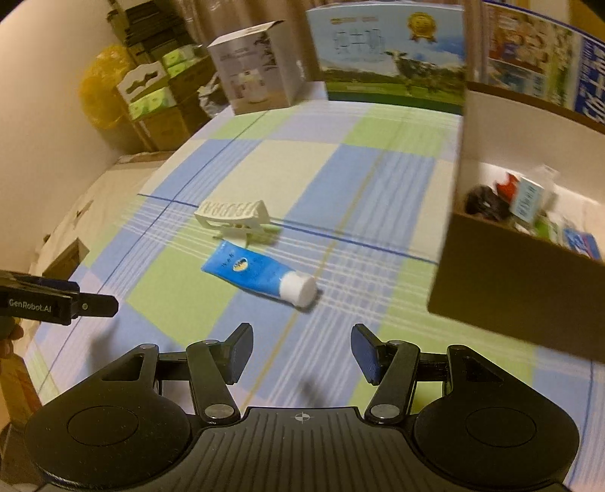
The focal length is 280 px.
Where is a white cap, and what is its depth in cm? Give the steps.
Location: (298, 289)
Edges: (280, 284), (316, 293)
Apparent size = sqrt((316 - 280)^2 + (293 - 284)^2) = 37 px
Real size: about 3.3 cm
Distance from the camera = focal length * real size / apparent size = 280 * 3.3 / 37 = 25.0 cm
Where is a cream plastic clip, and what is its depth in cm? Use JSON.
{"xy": [236, 220], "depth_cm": 29.3}
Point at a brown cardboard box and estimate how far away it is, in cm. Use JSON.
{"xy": [518, 288], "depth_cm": 14.3}
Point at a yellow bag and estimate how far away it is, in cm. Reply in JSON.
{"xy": [102, 87], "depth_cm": 97.6}
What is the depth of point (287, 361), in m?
0.23
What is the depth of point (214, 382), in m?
0.07
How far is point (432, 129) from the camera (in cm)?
38.2
